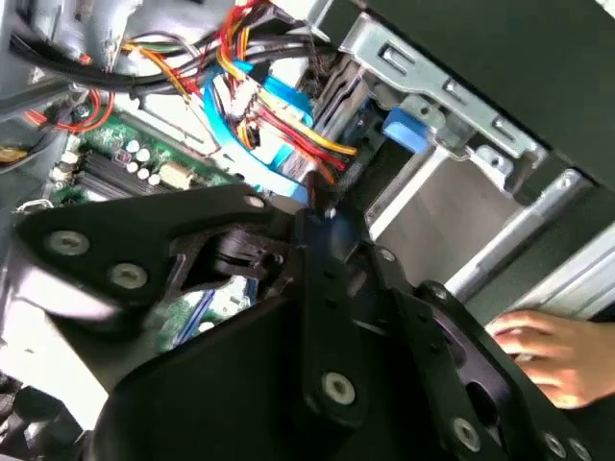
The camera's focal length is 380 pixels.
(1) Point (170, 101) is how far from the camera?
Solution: 28.6 cm.
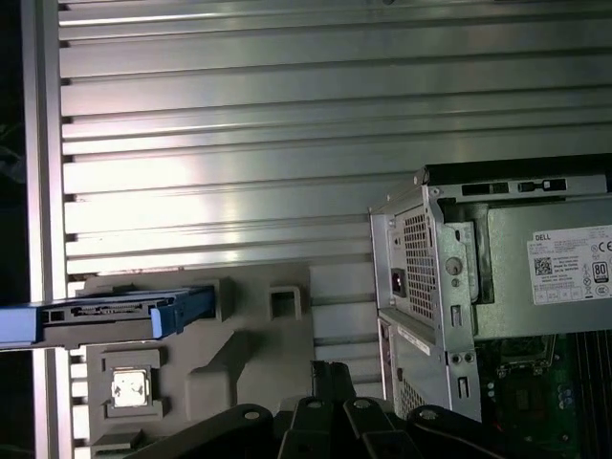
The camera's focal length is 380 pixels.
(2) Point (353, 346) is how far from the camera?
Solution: 37.0 cm.
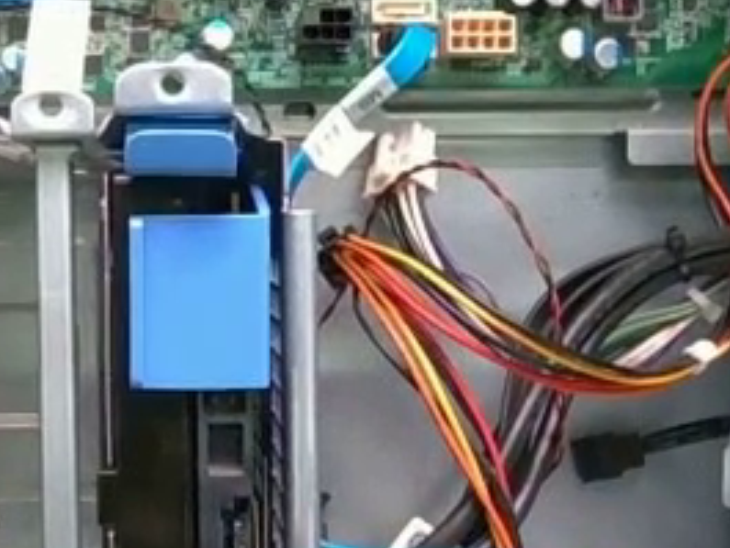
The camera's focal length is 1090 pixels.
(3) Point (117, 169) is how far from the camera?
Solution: 16.2 cm.
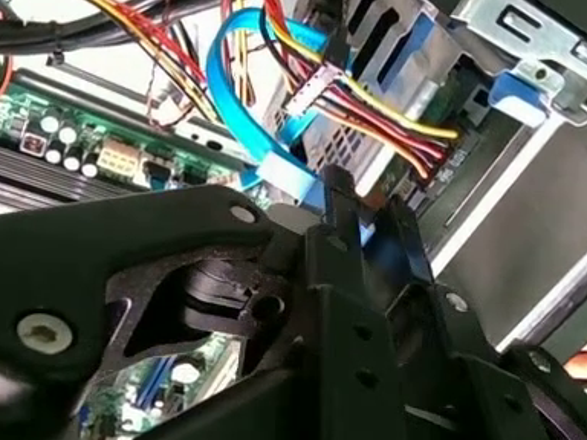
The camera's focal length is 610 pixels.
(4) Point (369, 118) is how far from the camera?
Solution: 17.3 cm.
